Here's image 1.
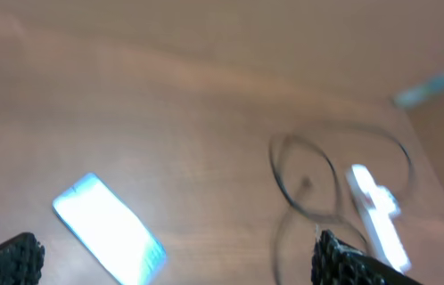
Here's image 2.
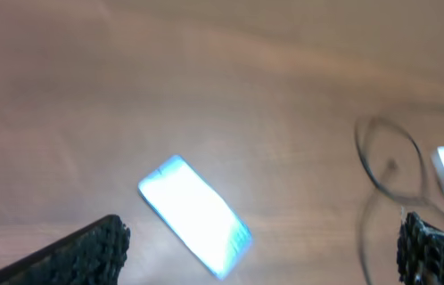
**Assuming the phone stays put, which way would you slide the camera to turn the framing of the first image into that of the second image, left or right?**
left

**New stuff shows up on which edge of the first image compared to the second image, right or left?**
right

